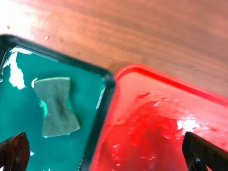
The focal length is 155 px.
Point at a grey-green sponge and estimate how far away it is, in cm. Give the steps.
Position in the image: (56, 107)
Opposite edges: (51, 77), (62, 135)
Span in the image = √((62 − 51)² + (135 − 77)²) = 59 px
True span ≈ 9.0 cm
Depth = focal length × true span ÷ span in the image = 155 × 9.0 ÷ 59 = 23.6 cm
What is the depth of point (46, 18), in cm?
25.3
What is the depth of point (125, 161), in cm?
28.8
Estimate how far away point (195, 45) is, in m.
0.32
